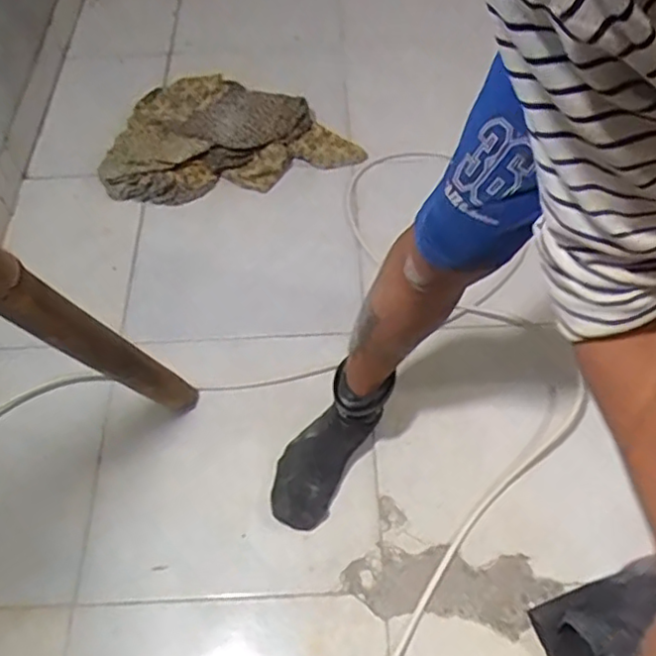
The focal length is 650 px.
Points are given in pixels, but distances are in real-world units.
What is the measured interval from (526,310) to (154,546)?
66.8cm

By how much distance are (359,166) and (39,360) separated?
2.241 ft

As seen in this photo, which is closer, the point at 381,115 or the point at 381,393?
the point at 381,393

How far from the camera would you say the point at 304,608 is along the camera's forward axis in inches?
32.89

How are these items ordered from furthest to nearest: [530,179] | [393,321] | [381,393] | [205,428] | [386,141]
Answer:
1. [386,141]
2. [205,428]
3. [381,393]
4. [393,321]
5. [530,179]

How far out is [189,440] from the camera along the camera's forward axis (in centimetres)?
97.0

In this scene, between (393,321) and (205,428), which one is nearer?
(393,321)

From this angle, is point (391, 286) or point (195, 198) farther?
point (195, 198)

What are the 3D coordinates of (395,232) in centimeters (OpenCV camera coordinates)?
(13.0, -18.4, 124.8)

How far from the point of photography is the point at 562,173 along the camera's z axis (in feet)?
1.09

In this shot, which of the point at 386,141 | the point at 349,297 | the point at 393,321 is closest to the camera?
the point at 393,321

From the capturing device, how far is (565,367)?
100.5 cm

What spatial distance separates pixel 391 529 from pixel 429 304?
367 mm

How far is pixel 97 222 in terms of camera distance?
120.3 cm

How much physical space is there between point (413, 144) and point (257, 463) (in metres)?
0.82

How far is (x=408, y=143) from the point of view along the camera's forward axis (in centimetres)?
140.8

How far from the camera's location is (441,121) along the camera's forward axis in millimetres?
1527

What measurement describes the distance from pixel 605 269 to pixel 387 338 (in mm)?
346

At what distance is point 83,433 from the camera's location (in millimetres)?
1010

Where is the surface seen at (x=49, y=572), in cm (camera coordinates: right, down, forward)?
(-37.5, 32.9, 87.4)

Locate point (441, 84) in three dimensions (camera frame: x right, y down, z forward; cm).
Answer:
(27.2, -58.3, 155.9)

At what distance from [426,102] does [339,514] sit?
1.04 meters

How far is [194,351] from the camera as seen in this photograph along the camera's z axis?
104.4 cm
